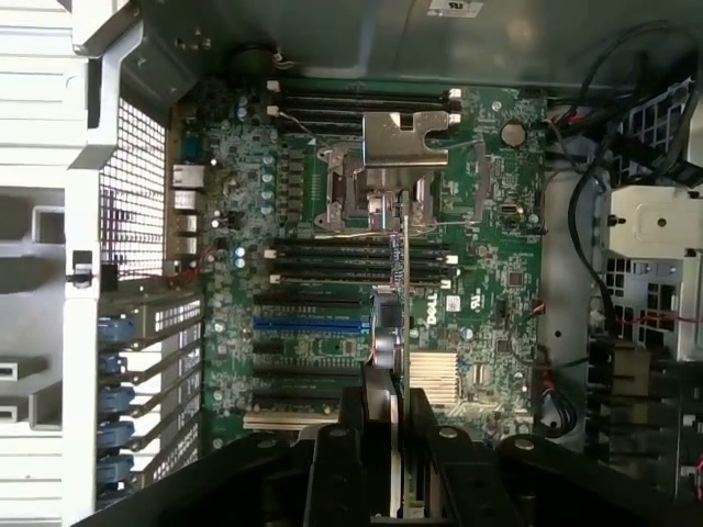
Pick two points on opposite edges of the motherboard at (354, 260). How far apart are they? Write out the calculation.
Physical span ≈ 28.6 cm
Endpoints: (199, 264), (539, 257)
Span in pixels = √((539 - 199)² + (264 - 257)²) = 340 px
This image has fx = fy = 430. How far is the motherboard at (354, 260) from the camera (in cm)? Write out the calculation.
Distance from the camera = focal length × physical span / span in pixels = 430 × 28.6 / 340 = 36.2 cm
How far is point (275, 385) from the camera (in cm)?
36.6
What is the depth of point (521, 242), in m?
0.37
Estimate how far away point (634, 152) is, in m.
0.32
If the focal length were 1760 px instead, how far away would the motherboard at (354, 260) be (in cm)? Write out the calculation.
Distance from the camera = focal length × physical span / span in pixels = 1760 × 28.6 / 340 = 148.0 cm
